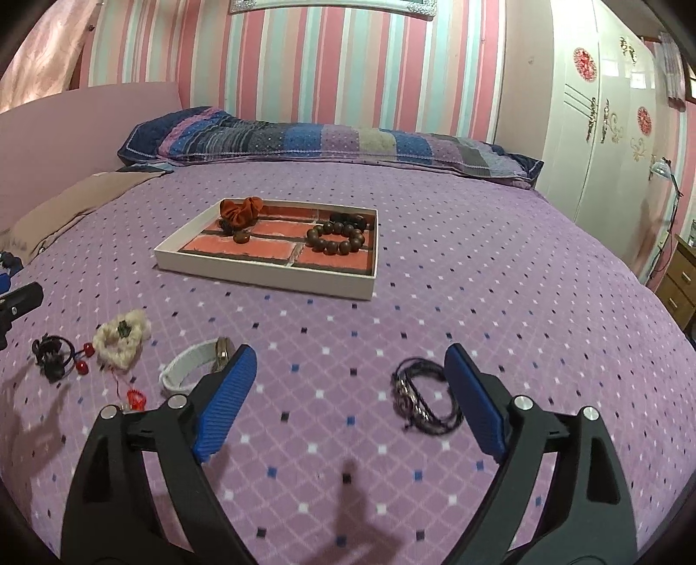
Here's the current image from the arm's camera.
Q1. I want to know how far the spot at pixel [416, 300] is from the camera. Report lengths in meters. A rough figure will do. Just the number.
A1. 0.34

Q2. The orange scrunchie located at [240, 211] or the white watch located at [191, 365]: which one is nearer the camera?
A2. white watch

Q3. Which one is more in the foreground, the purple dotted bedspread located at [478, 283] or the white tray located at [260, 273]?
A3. white tray

